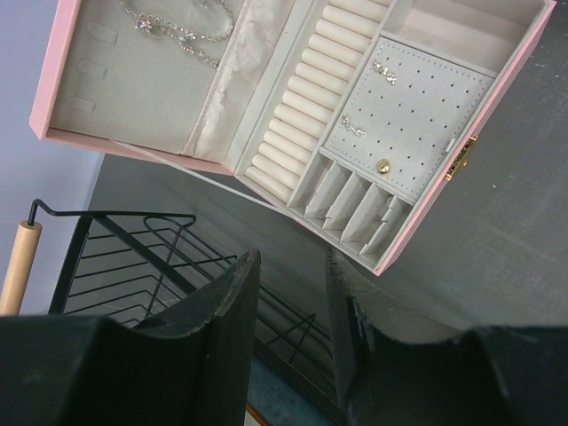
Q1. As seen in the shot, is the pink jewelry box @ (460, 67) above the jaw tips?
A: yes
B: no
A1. A

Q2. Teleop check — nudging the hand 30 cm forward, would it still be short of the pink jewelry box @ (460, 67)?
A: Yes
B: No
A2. B

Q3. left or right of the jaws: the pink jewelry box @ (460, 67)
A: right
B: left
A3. A

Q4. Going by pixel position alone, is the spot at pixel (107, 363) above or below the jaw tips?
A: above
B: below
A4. B

